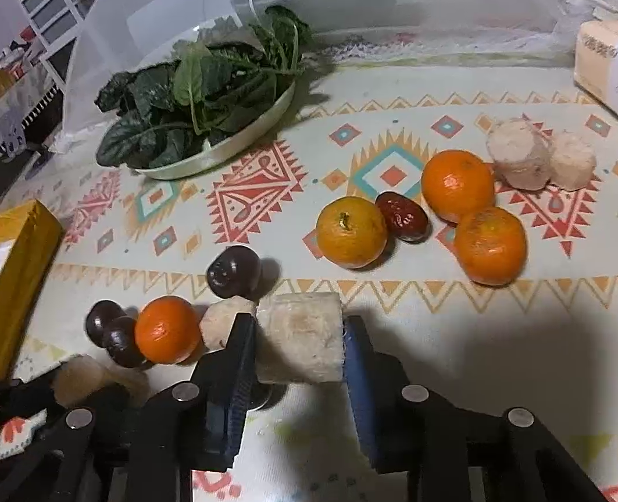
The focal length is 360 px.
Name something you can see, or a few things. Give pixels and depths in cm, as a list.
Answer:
- orange mandarin [167,329]: 15.4 cm
- red date [401,217]: 16.2 cm
- larger pale cylinder chunk [301,342]: 11.8 cm

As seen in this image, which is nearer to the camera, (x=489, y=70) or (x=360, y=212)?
(x=360, y=212)

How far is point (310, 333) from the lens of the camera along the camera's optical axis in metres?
0.119

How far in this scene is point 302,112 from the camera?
27.3 centimetres

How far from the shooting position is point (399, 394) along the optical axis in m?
0.080

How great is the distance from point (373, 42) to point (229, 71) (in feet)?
0.454

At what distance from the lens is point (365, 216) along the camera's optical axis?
155 mm

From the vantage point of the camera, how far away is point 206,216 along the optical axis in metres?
0.234

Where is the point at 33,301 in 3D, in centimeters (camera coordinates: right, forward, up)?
(-24.5, 24.7, -4.9)

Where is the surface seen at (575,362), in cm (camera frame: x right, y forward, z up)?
(11.1, 11.3, -4.8)

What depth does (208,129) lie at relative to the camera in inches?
10.74

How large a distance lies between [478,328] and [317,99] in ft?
0.729

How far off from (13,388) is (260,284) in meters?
0.151

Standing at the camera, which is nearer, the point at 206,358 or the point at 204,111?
the point at 206,358

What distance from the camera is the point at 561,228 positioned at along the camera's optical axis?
0.148 m

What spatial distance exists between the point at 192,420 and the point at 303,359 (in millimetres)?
49

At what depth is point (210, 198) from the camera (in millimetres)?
244
